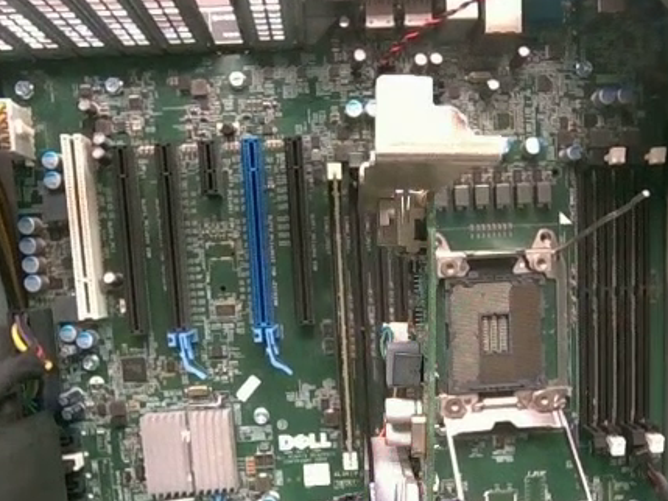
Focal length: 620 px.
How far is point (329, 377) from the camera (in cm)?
31.1
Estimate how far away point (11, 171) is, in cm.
28.7
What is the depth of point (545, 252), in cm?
30.8
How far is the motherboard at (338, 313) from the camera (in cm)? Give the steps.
Real size ≈ 30.4 cm
Edge pixels: (58, 334), (660, 289)
Size in the image = √((660 − 58)² + (334 − 289)²) = 604 px
Distance from the camera = focal length × real size ÷ size in the image = 620 × 30.4 ÷ 604 = 31.2 cm
